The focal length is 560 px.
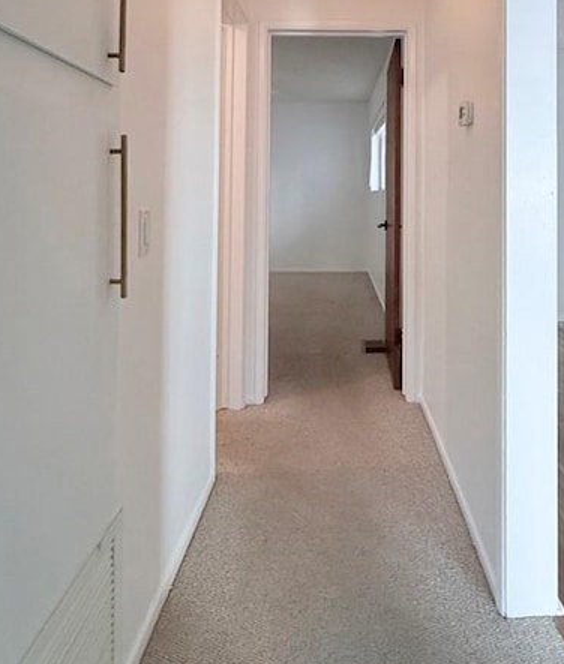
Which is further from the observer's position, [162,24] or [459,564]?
[459,564]

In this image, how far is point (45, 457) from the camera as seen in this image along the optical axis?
3.13ft

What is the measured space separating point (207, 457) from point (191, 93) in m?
1.40

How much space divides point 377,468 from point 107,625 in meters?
1.48

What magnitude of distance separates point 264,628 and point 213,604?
19cm

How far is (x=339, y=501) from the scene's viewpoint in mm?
2260

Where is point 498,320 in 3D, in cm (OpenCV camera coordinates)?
(63, -4, 156)

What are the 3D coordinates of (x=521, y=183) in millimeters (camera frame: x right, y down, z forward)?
(671, -417, 1461)

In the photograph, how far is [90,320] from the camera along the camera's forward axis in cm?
111

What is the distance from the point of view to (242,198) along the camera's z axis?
3.07 meters

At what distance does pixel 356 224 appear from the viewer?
29.6 feet

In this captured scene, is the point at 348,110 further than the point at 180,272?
Yes

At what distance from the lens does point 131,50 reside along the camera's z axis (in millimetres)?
1338

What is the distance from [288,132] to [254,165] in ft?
19.5

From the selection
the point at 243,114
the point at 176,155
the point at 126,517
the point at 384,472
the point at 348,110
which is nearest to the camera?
the point at 126,517

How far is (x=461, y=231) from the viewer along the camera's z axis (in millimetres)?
2114

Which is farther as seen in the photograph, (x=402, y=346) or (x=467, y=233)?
(x=402, y=346)

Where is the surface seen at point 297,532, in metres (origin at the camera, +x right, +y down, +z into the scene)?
(0.07, 0.69, 2.08)

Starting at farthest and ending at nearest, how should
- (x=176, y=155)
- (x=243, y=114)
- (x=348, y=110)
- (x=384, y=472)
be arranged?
(x=348, y=110) → (x=243, y=114) → (x=384, y=472) → (x=176, y=155)

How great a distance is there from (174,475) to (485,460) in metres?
0.99

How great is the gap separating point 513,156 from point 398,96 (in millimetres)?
2209

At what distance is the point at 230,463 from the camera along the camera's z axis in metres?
2.64

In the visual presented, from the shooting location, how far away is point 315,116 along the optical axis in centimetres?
849
